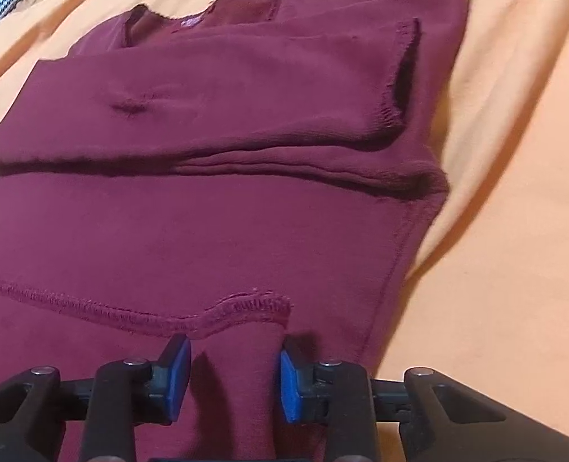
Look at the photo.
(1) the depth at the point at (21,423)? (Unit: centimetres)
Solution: It's 5.8 centimetres away.
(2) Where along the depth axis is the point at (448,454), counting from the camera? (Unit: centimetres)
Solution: Maybe 5.8 centimetres.
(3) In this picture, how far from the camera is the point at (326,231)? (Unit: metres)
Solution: About 0.184 metres from the camera.
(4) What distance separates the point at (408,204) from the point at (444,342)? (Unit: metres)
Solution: 0.061 metres
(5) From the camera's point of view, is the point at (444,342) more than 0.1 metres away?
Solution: yes
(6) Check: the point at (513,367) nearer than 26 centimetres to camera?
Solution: yes
